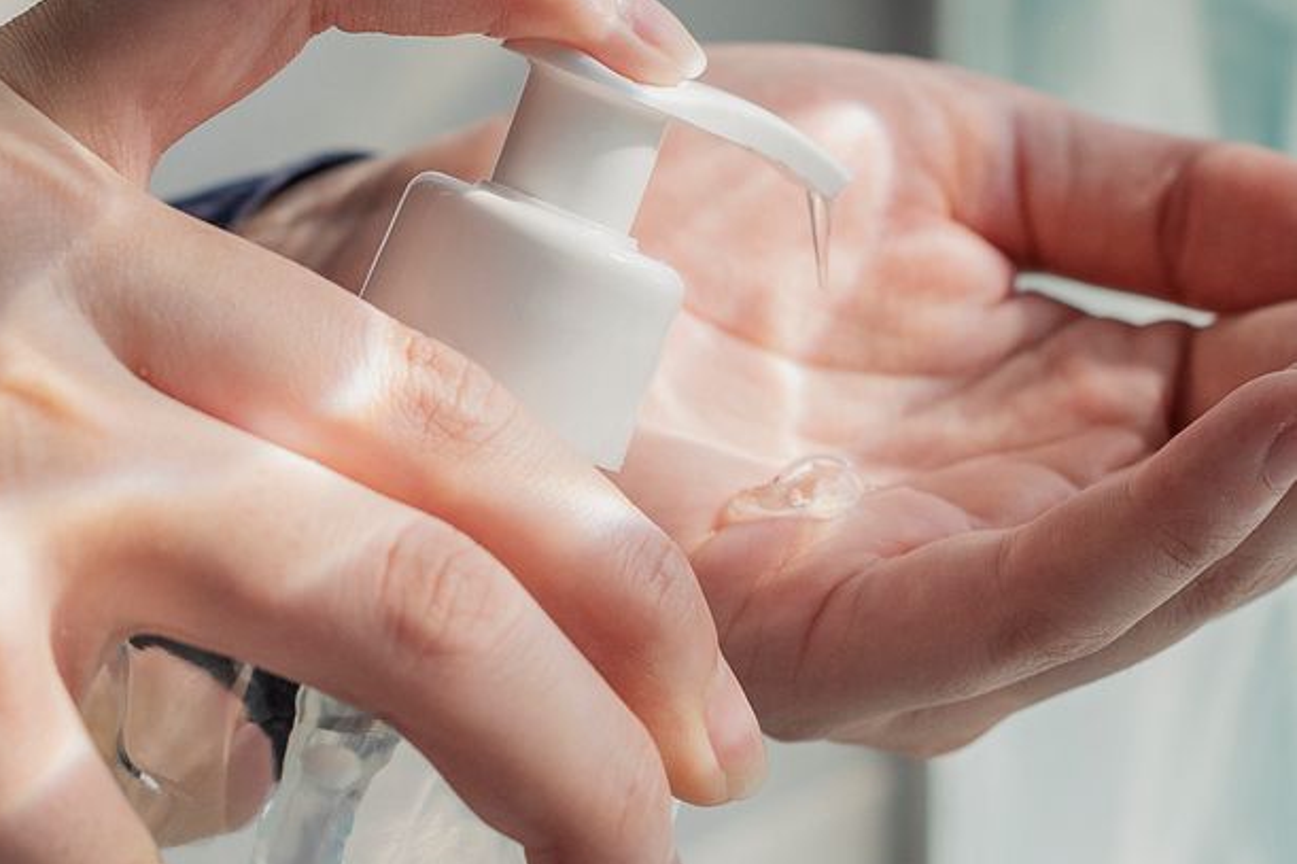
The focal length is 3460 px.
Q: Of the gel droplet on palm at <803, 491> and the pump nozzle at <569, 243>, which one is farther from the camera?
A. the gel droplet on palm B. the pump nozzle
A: A
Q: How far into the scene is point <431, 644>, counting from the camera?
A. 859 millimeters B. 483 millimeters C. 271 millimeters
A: C
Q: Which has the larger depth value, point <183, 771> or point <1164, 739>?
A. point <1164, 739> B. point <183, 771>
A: A
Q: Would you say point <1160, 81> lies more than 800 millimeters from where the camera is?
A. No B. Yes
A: A
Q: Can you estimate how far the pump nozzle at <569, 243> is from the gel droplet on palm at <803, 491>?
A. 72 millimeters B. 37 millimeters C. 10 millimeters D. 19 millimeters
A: A
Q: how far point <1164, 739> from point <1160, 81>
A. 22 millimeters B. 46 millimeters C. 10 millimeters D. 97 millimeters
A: D
